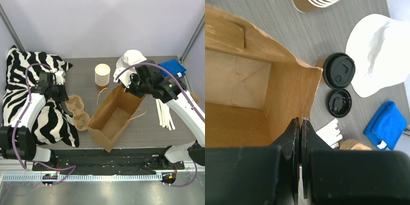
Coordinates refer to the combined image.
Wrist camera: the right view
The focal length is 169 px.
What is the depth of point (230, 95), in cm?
39.0
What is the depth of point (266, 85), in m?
0.410
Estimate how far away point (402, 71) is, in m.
0.461
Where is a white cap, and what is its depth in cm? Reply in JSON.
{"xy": [383, 53], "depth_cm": 44.0}
